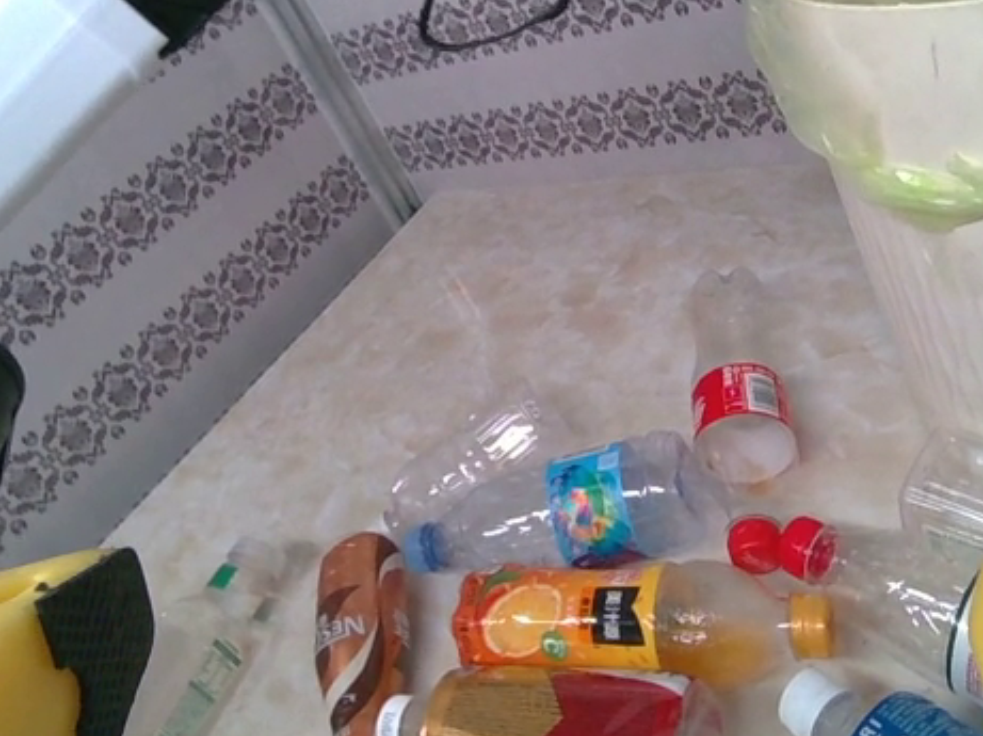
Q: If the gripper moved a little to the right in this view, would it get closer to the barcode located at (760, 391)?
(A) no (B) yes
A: (B) yes
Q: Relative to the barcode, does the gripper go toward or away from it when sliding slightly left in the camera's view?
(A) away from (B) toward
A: (A) away from
